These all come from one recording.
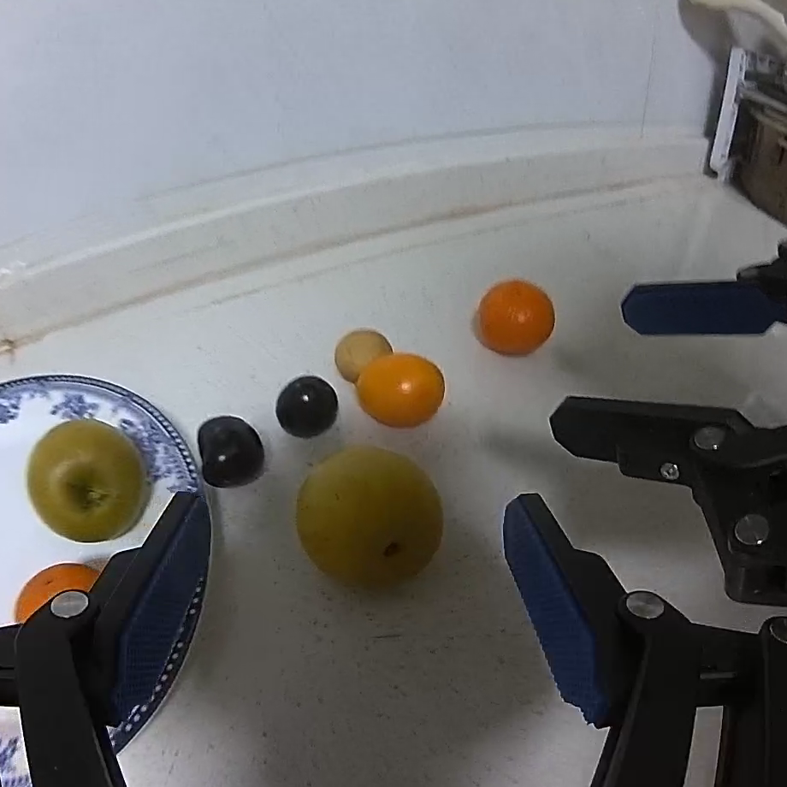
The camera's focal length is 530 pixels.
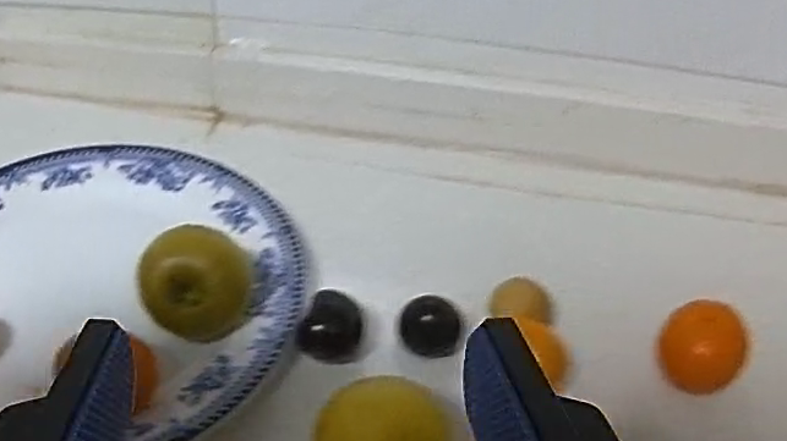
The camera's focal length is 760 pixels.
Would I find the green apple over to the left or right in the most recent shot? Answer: left
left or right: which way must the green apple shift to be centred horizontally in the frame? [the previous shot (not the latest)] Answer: right
